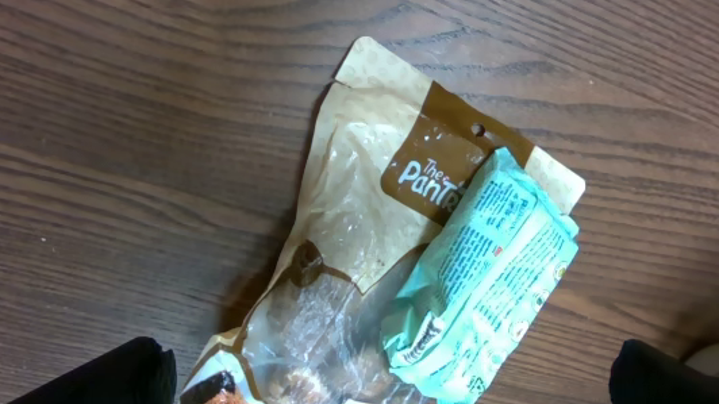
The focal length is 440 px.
Find the real distance, not the image one, between the point at (473, 322) and the point at (538, 179). Give it in mm. A rough figure will do. Answer in a sentence. Going straight from the point at (473, 322) to the point at (538, 179) covers 89 mm.
Can you estimate how far the point at (475, 347) is from the point at (496, 314) (mm)? A rough figure will do. Answer in a sentence. The direct distance between the point at (496, 314) and the point at (475, 347) works out to 20 mm.
how about the point at (473, 322), is it farther than 120 mm from the camera
Yes or no? yes
For my depth test, please say which of the point at (577, 241) and the point at (475, 347) is the farther object. Answer in a sentence. Of the point at (577, 241) and the point at (475, 347), the camera is farther from the point at (577, 241).
